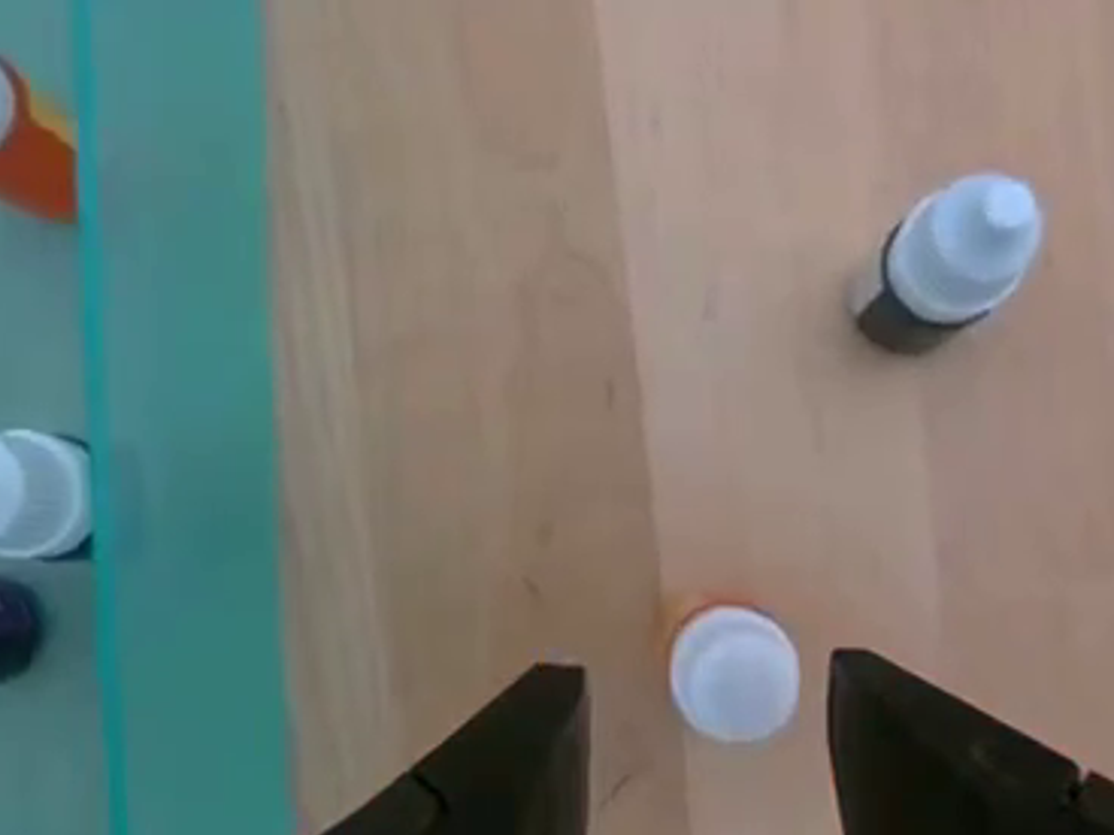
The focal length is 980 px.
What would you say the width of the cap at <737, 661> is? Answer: 0.6 in
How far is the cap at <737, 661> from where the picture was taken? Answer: Close to 4.8 in.
